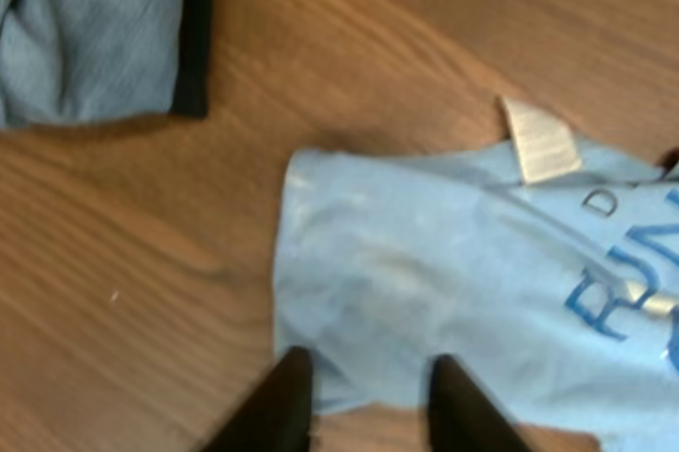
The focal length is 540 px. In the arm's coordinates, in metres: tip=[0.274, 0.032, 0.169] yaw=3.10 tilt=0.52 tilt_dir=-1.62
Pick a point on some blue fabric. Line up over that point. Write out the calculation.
Blue fabric: at (658, 305)
Going straight down, the gripper lands at: (371, 276)
Offset right in the picture ≈ 0.143 m
Offset up in the picture ≈ -0.014 m
Picture right, in the arm's axes = (cos(yaw), sin(yaw)) = (cos(3.10), sin(3.10)) = (-0.999, 0.042)
Picture up, in the arm's axes = (-sin(yaw), cos(yaw)) = (-0.042, -0.999)
Move = offset right × picture right + offset up × picture up = 0.143 × (-0.999, 0.042) + (-0.014) × (-0.042, -0.999) = (-0.142, 0.020) m
Target = tip + move = (0.274, 0.032) + (-0.142, 0.020) = (0.132, 0.052) m
Distance to move = √((-0.142)² + 0.020²) = 0.143 m
Lined up before moving (within 0.02 m)? 0.143 ≥ 0.02, so no
